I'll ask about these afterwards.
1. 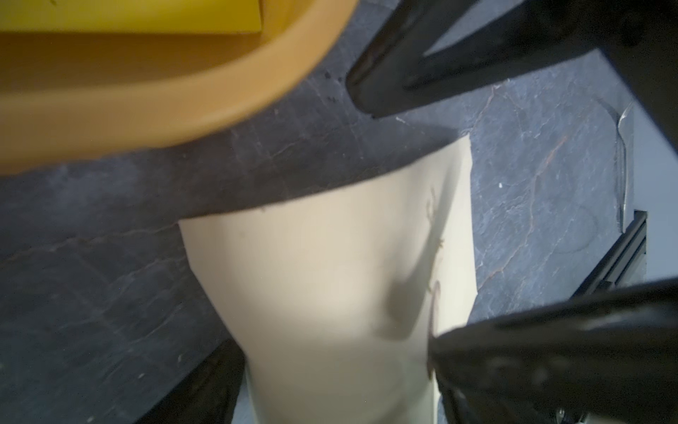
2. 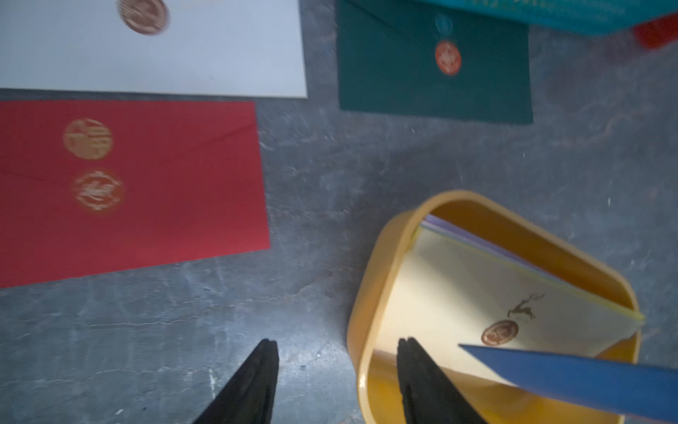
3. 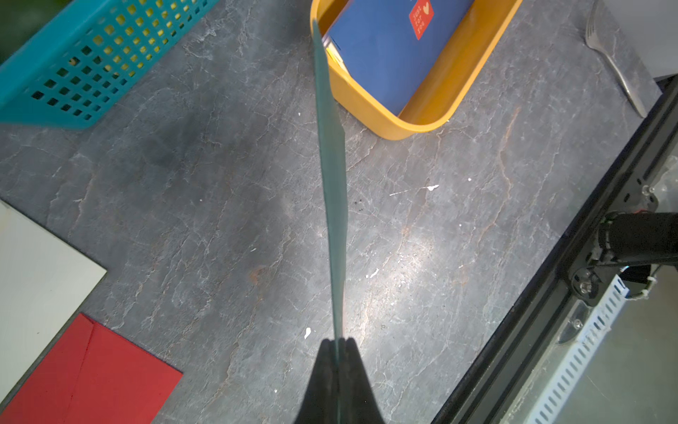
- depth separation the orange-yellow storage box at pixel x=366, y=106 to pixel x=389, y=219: 5.7 centimeters
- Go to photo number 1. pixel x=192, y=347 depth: 9.0 centimeters
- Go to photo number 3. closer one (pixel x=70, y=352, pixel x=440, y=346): pixel x=70, y=352
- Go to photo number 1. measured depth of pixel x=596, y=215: 29.9 centimeters
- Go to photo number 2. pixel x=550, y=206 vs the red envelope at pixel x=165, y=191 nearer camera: the red envelope at pixel x=165, y=191
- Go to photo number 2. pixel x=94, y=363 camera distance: 16.0 centimeters
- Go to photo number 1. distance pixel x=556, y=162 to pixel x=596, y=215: 14.0 centimeters
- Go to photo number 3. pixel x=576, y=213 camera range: 34.8 centimeters
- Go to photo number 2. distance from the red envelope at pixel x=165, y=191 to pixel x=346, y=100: 15.8 centimeters
